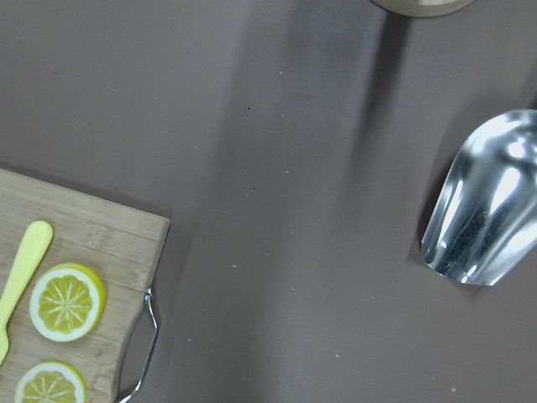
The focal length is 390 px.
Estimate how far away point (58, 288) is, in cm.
31.3
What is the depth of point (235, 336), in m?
0.340
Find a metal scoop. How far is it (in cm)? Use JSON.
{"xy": [482, 228], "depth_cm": 31.7}
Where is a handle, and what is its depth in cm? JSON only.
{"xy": [38, 235], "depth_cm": 32.6}
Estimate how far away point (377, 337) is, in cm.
33.6
